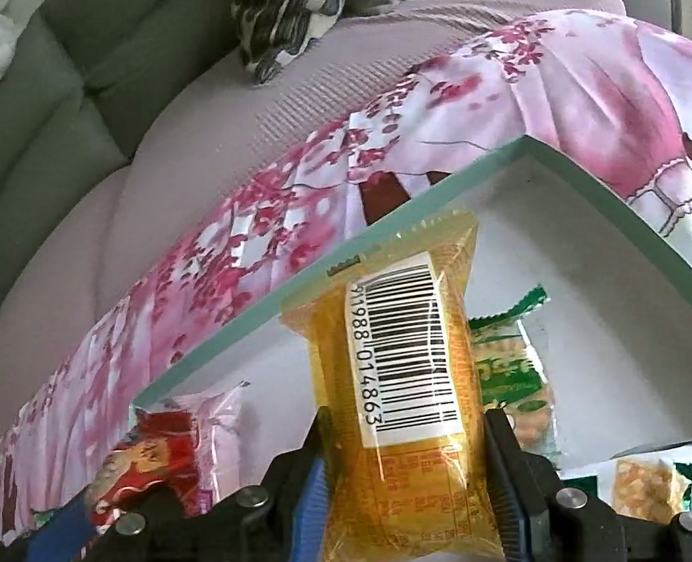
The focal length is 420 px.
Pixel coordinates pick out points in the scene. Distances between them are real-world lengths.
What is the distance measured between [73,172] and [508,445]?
1.085 metres

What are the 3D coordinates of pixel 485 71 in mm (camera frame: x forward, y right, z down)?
(292, 105, -170)

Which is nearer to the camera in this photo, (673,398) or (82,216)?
(673,398)

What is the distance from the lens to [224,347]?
0.243 metres

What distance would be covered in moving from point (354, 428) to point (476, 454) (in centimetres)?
3.1

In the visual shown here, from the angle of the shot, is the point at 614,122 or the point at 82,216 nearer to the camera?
the point at 614,122

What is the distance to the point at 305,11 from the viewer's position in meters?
0.435

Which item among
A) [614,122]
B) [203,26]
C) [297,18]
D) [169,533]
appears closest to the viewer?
[169,533]

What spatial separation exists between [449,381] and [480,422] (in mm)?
15

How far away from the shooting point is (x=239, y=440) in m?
0.222

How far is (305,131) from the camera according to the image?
385 mm

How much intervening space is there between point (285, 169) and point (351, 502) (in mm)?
303

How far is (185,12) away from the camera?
726 millimetres

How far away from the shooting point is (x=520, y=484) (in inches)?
2.89

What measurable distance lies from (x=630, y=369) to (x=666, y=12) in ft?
2.090

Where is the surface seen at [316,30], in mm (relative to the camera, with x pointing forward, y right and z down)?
(457, -47, -312)

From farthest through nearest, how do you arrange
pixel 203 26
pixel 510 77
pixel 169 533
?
pixel 203 26 > pixel 510 77 > pixel 169 533

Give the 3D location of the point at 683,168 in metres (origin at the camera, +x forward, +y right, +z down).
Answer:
(0.163, 0.175, -0.064)

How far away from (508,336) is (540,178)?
101 mm

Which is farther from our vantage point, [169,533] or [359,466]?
[359,466]

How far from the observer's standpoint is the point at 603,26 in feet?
0.858

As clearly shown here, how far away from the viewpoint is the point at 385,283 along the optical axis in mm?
108

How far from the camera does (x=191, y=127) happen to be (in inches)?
21.51
